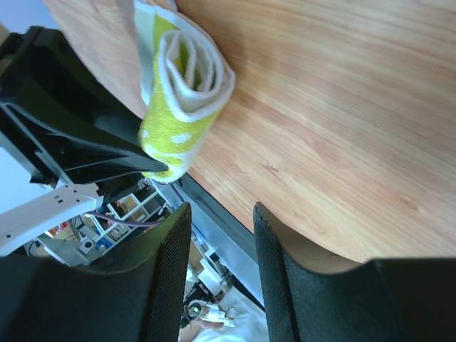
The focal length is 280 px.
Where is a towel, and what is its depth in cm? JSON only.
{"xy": [187, 78], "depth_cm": 15.8}
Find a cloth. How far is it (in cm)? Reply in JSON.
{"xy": [251, 328], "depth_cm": 99.4}
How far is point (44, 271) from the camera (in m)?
0.034
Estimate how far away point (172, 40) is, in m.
0.158
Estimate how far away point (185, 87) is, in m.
0.153
